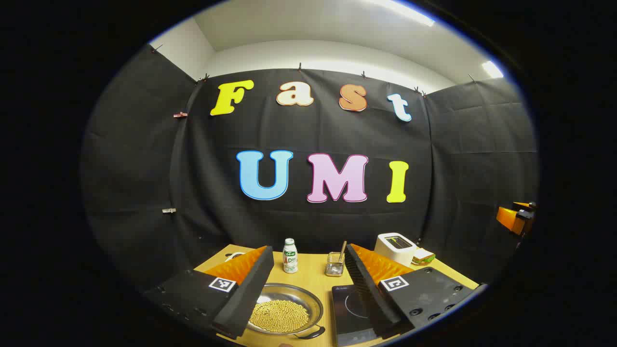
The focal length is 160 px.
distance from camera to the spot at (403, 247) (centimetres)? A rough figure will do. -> Roughly 50 centimetres.
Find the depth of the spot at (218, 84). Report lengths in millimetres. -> 866 millimetres, roughly.
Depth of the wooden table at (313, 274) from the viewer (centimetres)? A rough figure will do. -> 56 centimetres or so.
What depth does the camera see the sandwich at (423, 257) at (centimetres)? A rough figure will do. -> It's about 50 centimetres away.
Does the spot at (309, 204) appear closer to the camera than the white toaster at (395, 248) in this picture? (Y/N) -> N
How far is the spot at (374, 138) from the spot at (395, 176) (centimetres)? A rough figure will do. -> About 34 centimetres, straight-line.
